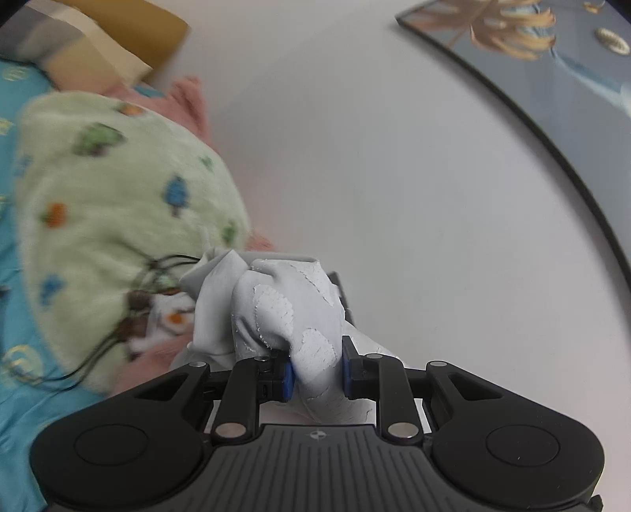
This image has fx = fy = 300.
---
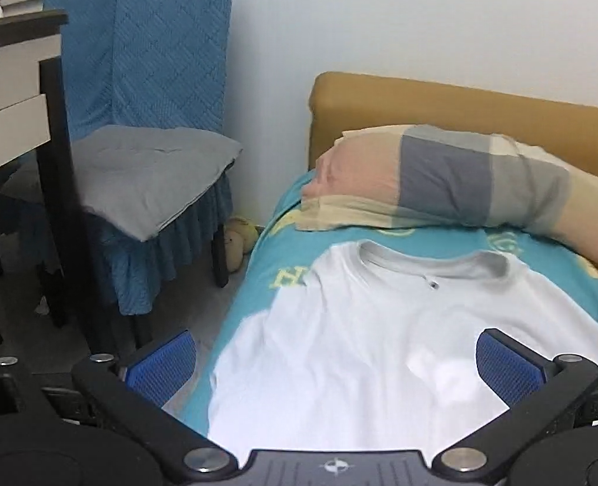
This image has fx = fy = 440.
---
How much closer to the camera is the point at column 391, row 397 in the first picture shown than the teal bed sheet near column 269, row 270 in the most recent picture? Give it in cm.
54.5 centimetres
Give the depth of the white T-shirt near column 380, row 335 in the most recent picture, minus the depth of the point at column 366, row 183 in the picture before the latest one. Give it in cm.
-15.2 centimetres
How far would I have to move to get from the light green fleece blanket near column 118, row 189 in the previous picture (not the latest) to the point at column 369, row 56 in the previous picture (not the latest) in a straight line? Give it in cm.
77.4 centimetres
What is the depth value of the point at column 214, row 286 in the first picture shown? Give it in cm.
13.1 centimetres
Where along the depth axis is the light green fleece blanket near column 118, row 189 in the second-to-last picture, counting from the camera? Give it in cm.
32.8 centimetres
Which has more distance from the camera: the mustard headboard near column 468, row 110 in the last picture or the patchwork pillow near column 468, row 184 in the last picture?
the mustard headboard
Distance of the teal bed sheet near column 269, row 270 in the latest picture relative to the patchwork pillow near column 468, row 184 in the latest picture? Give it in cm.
35.7 centimetres
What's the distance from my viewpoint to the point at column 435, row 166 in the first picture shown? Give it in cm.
54.1 centimetres
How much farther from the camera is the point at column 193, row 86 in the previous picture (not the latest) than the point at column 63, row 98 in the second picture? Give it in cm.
9.8 centimetres
